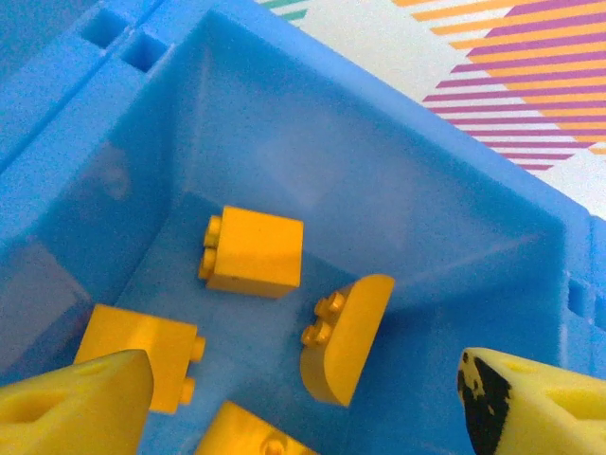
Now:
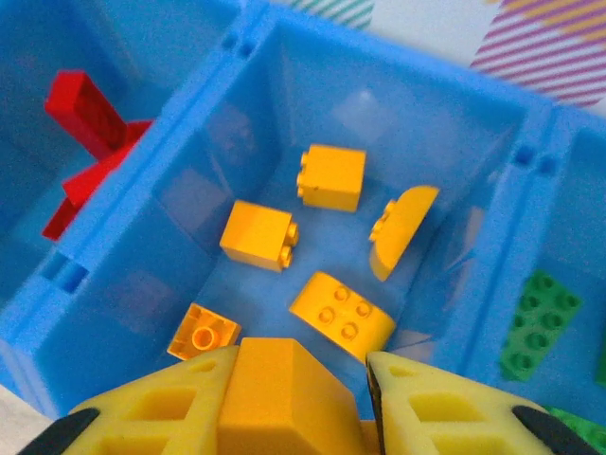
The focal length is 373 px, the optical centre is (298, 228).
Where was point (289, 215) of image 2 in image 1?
[194, 328]
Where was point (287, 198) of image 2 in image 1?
[179, 278]
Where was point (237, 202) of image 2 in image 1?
[98, 308]
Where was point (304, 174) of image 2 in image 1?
[216, 254]
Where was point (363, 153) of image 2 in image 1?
[300, 223]
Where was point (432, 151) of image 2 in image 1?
[406, 239]
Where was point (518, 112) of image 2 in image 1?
[553, 223]
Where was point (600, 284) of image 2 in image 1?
hidden
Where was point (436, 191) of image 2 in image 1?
[391, 282]
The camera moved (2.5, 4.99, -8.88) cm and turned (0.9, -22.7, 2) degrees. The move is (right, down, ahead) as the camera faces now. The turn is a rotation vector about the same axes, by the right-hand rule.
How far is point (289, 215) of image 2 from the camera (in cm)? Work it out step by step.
Match in image 1: (194, 328)
Lens distortion: small
With the camera's turn undone = (194, 328) rotated by (-0.9, 22.7, -2) degrees = (348, 332)
Shift in y = 332 - 215 = 117 px
Pixels from centre = 332 - 228 = 104 px
Depth = (focal length * move down - pixels from centre * move ahead) / shift = (373 * 4.99 - 104 * (-8.88)) / 117 = (1861.27 - (-923.52)) / 117 = 2784.79 / 117 = 23.8 cm
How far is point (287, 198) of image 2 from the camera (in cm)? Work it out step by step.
Match in image 1: (179, 278)
Lens distortion: small
With the camera's turn undone = (179, 278) rotated by (-0.9, 22.7, -2) degrees = (332, 283)
Shift in y = 283 - 198 = 85 px
Pixels from centre = 283 - 228 = 55 px
Depth = (focal length * move down - pixels from centre * move ahead) / shift = (373 * 4.99 - 55 * (-8.88)) / 85 = (1861.27 - (-488.4)) / 85 = 2349.67 / 85 = 27.6 cm
